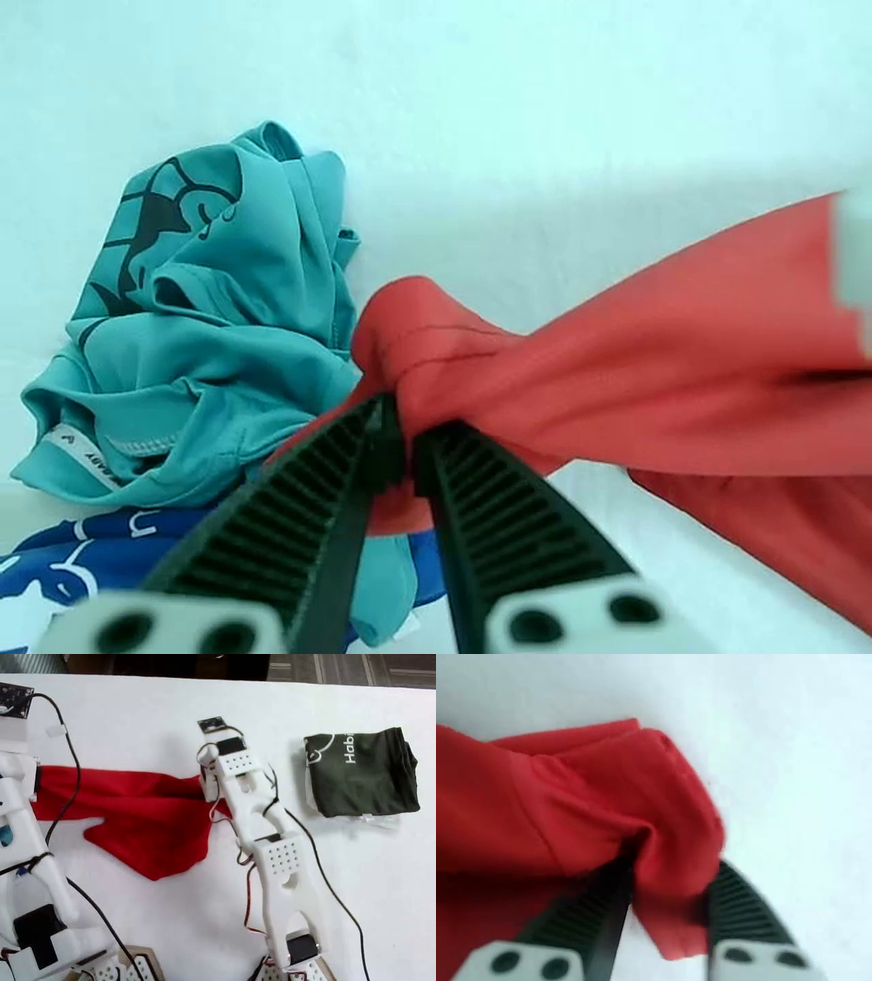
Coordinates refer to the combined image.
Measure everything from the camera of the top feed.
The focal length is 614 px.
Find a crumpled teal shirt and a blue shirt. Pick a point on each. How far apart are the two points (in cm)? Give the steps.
Crumpled teal shirt: at (206, 327), depth ≈ 22.9 cm
Blue shirt: at (55, 588), depth ≈ 24.3 cm
Offset across the image ≈ 12.2 cm
Depth offset = 24.3 - 22.9 = 1.4 cm
Straight-line distance = √(offset across the image² + depth offset²) = √(12.2² + 1.4²) = 12.3 cm
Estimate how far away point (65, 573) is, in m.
0.244
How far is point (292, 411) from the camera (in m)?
0.230
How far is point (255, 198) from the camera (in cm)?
24.0
